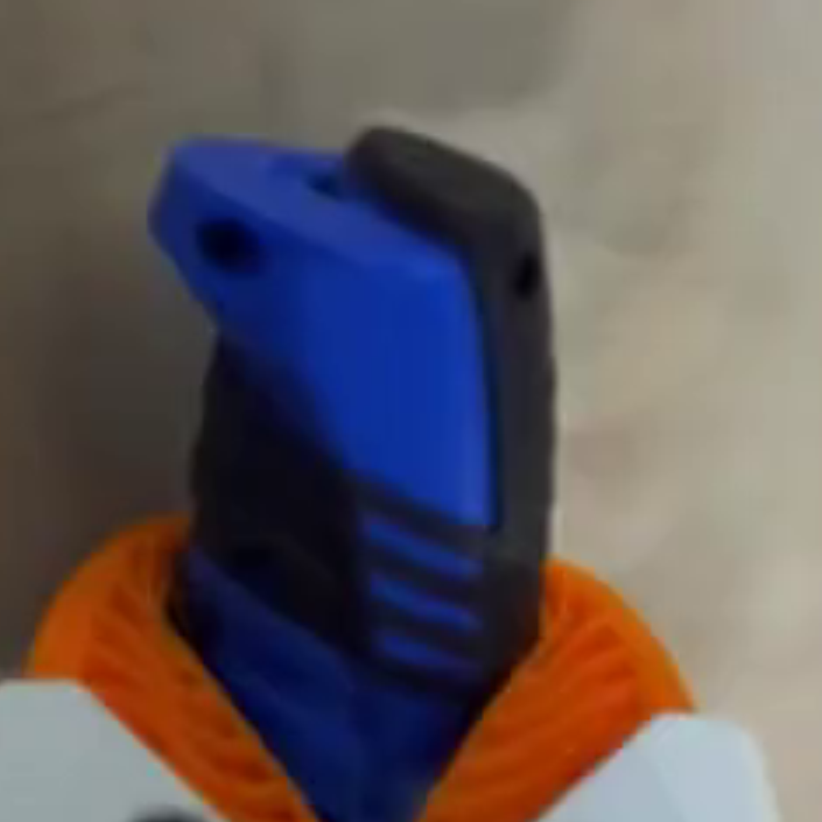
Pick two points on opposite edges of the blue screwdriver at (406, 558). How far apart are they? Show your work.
Actual span ≈ 4.8 cm
Edges: (181, 573), (544, 549)
Span in the image = √((544 - 181)² + (573 - 549)²) = 364 px
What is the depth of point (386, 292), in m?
0.142
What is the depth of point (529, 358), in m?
0.150
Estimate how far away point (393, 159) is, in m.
0.152
